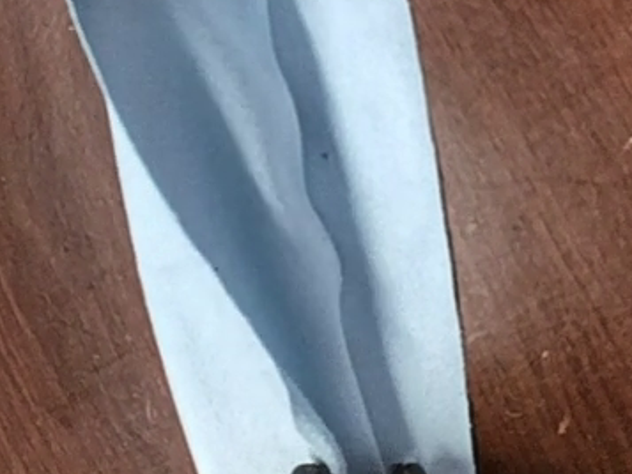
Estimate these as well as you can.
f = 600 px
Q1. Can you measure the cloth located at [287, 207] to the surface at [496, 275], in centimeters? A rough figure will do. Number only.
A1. 3

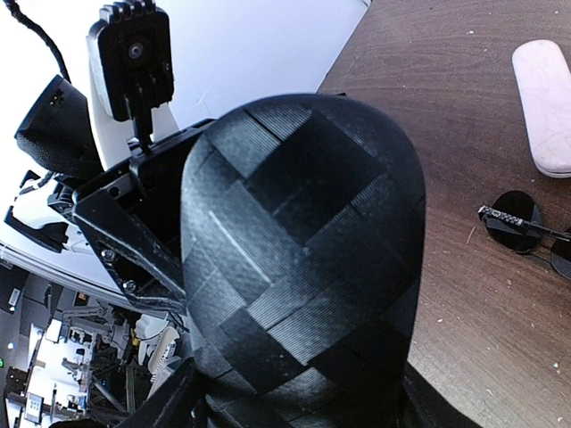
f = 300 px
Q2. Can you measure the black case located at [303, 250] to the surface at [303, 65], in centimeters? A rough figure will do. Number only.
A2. 72

